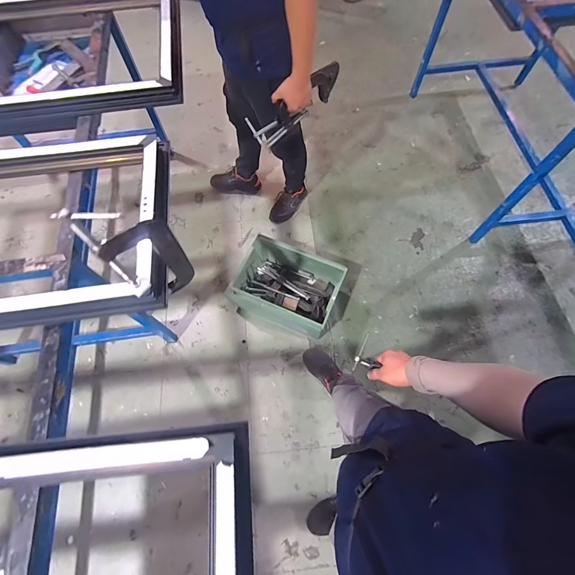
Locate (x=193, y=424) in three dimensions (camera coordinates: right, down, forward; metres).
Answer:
(-0.404, 0.589, 1.351)

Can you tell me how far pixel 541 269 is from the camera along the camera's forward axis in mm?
1644

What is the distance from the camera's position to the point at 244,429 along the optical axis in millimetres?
627

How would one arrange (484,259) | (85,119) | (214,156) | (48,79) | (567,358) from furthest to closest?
(214,156) > (484,259) > (567,358) > (48,79) > (85,119)

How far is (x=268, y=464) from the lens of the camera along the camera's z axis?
51.92 inches

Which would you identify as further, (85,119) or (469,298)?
(469,298)

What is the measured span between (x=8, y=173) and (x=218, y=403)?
1103 millimetres

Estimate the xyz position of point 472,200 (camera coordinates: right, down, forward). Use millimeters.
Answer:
(1080, -508, 1834)

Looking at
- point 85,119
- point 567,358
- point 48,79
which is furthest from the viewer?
point 567,358

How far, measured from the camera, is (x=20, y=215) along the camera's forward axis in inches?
68.59

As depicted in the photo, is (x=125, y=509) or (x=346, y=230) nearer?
(x=125, y=509)

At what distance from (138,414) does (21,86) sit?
1357 millimetres

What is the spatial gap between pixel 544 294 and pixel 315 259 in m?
1.182

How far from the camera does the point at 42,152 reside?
0.876 m

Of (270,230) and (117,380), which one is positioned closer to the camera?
(117,380)

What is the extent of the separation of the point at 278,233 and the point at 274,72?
829mm

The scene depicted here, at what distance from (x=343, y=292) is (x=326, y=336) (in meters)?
0.240

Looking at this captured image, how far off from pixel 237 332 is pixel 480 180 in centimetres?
173.8

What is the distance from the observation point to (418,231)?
1745 millimetres

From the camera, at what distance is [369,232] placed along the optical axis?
1.749 m

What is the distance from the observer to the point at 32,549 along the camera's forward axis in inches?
22.56

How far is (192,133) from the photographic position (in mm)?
2144

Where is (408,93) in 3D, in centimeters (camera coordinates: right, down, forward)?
(81.3, -130.1, 210.5)
